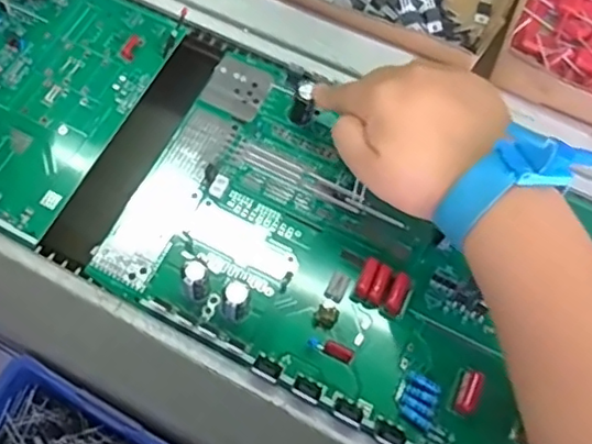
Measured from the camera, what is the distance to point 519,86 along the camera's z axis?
0.433 m

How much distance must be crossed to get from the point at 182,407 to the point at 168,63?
0.746 ft

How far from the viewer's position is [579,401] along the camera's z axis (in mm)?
305

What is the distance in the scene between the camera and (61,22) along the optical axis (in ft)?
1.458

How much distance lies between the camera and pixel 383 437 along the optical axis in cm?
34.3

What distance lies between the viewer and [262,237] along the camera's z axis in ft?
1.308

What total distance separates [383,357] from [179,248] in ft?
0.431

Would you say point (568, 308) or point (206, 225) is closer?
point (568, 308)

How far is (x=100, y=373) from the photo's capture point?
352 mm

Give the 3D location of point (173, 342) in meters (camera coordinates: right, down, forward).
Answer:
(-0.068, 0.065, 0.361)

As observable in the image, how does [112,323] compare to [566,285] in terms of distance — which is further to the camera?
[112,323]

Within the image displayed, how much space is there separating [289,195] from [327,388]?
0.116m

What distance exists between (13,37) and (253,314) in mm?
259

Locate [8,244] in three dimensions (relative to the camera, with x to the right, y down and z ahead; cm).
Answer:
(-17.1, 1.3, 37.7)

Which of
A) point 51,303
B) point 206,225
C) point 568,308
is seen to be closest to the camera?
point 568,308

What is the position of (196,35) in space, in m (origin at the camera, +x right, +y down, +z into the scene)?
(-0.072, -0.134, 0.454)

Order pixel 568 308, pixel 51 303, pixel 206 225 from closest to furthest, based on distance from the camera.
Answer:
1. pixel 568 308
2. pixel 51 303
3. pixel 206 225

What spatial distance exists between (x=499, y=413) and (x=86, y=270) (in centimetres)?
24.1

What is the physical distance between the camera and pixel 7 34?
437mm

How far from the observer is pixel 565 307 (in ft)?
1.050

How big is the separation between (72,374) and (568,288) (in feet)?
0.828

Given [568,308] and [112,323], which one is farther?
[112,323]

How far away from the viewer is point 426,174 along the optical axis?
0.328 meters
